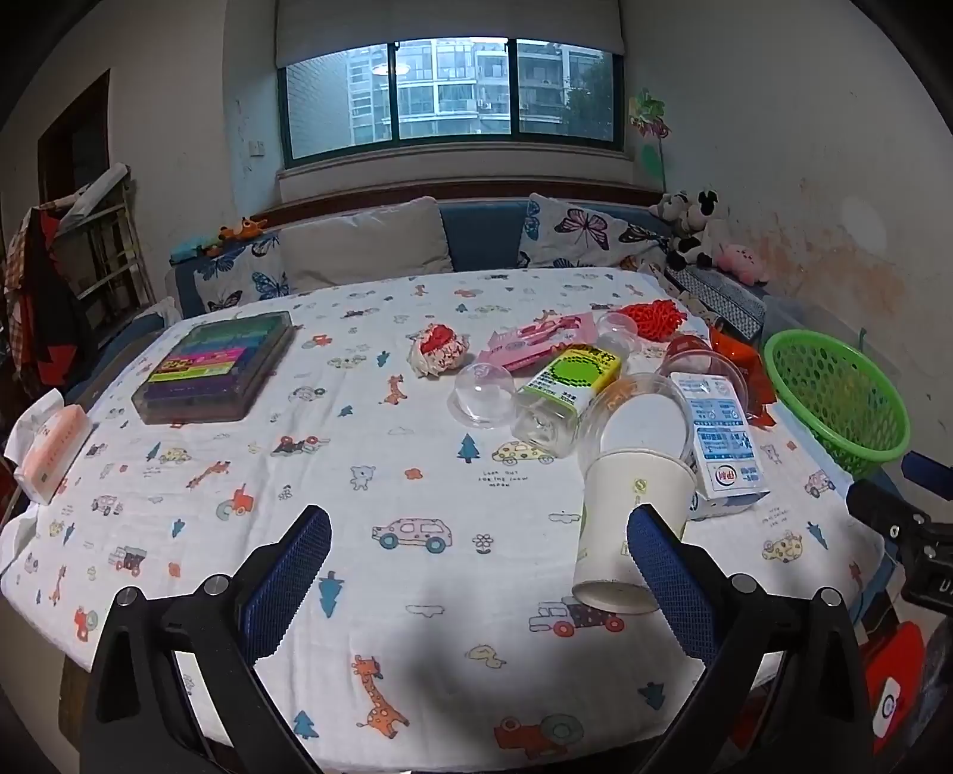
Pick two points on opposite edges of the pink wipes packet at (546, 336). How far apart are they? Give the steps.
Physical size ≈ 13.0 cm
Edges: (475, 361), (593, 321)
Apparent size = sqrt((593 - 475)^2 + (361 - 321)^2) = 125 px
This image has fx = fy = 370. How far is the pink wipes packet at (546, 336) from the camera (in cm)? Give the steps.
Depth = focal length * physical size / apparent size = 370 * 13.0 / 125 = 38.5 cm
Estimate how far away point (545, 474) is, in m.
0.274
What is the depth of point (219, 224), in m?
1.181
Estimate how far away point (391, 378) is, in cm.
38.6
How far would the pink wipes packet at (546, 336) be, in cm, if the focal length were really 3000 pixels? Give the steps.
Depth = focal length * physical size / apparent size = 3000 * 13.0 / 125 = 312.0 cm
